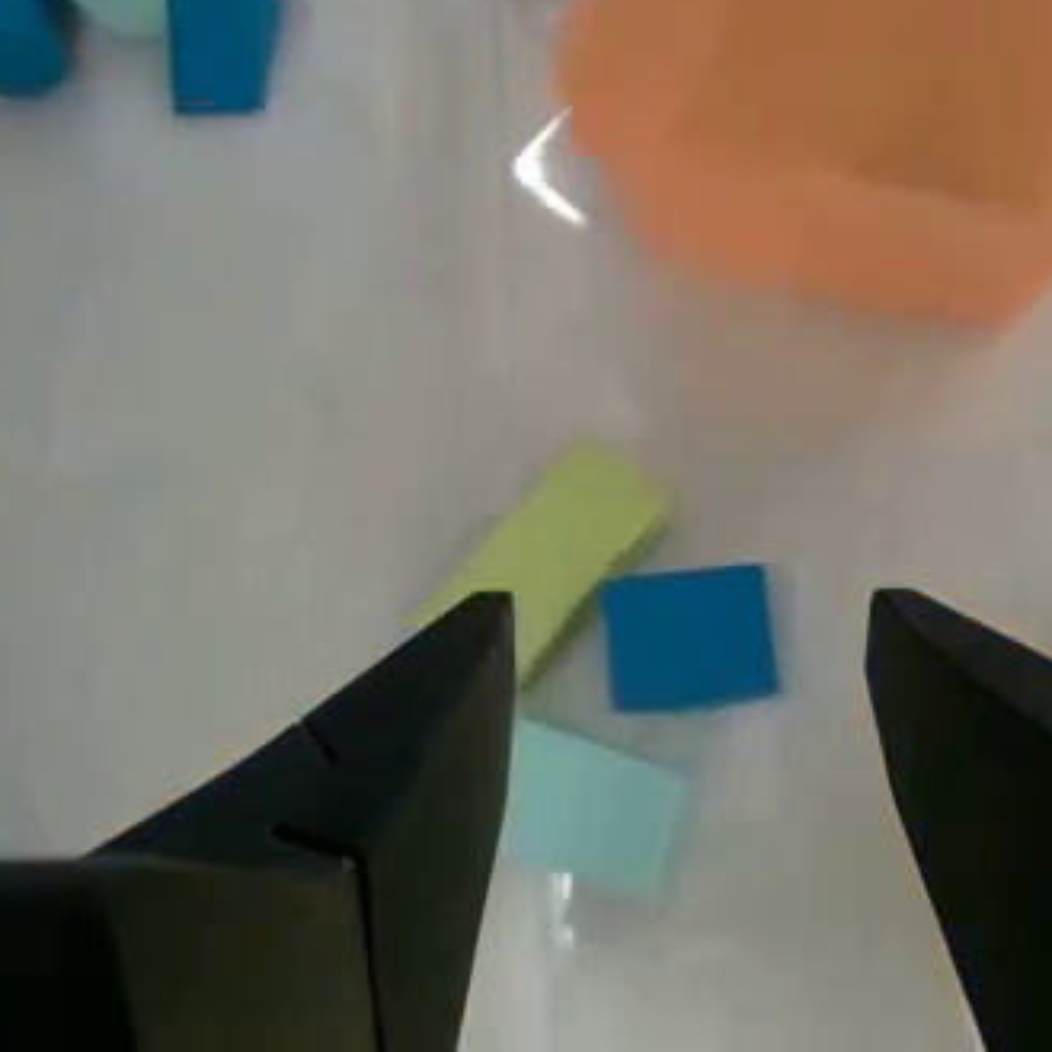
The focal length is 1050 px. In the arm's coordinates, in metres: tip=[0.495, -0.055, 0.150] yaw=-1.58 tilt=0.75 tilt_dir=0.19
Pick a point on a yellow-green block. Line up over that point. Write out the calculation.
Yellow-green block: pixel (577, 535)
Where the gripper would land: (781, 782)
Gap right in the picture ≈ -0.045 m
Gap up in the picture ≈ 0.056 m
Picture right, in the arm's axes = (cos(yaw), sin(yaw)) = (cos(-1.58), sin(-1.58)) = (-0.009, -1.000)
Picture up, in the arm's axes = (-sin(yaw), cos(yaw)) = (1.000, -0.009)
Move = gap right × picture right + gap up × picture up = -0.045 × (-0.009, -1.000) + 0.056 × (1.000, -0.009) = (0.056, 0.044) m
New position = tip + move = (0.495, -0.055) + (0.056, 0.044) = (0.551, -0.011) m
Distance to move = √(0.056² + 0.044²) = 0.071 m
Already lined up (within 0.02 m)? 0.071 ≥ 0.02, so no
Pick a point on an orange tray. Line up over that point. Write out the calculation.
Orange tray: pixel (868, 75)
Where the gripper would land: (781, 782)
Gap right in the picture ≈ 0.035 m
Gap up in the picture ≈ 0.191 m
Picture right, in the arm's axes = (cos(yaw), sin(yaw)) = (cos(-1.58), sin(-1.58)) = (-0.009, -1.000)
Picture up, in the arm's axes = (-sin(yaw), cos(yaw)) = (1.000, -0.009)
Move = gap right × picture right + gap up × picture up = 0.035 × (-0.009, -1.000) + 0.191 × (1.000, -0.009) = (0.191, -0.037) m
New position = tip + move = (0.495, -0.055) + (0.191, -0.037) = (0.686, -0.092) m
Distance to move = √(0.191² + (-0.037)²) = 0.195 m
Already lined up (within 0.02 m)? 0.195 ≥ 0.02, so no
